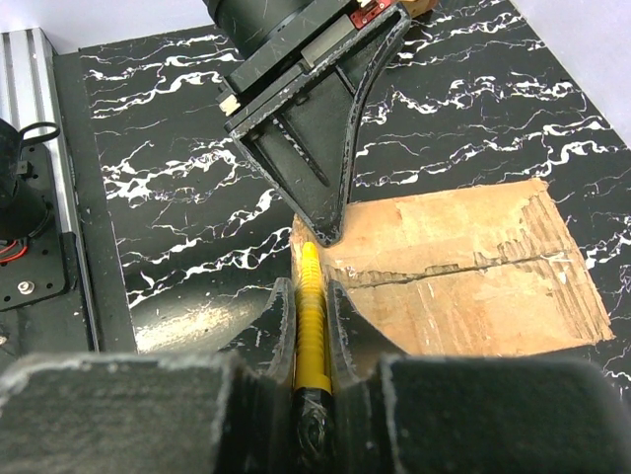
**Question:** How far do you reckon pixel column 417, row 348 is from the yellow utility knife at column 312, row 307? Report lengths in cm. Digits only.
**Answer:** 9.6

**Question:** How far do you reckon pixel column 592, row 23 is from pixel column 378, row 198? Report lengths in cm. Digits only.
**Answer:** 43.1

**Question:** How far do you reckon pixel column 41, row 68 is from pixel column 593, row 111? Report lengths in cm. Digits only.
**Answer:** 79.8

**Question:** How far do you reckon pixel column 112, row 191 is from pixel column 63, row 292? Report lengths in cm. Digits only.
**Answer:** 12.9

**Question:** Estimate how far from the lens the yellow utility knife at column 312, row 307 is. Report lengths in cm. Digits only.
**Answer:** 12.7

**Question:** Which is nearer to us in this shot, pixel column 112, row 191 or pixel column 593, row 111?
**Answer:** pixel column 112, row 191

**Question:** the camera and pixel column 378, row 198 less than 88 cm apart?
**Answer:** Yep

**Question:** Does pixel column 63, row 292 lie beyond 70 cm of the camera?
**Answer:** Nope

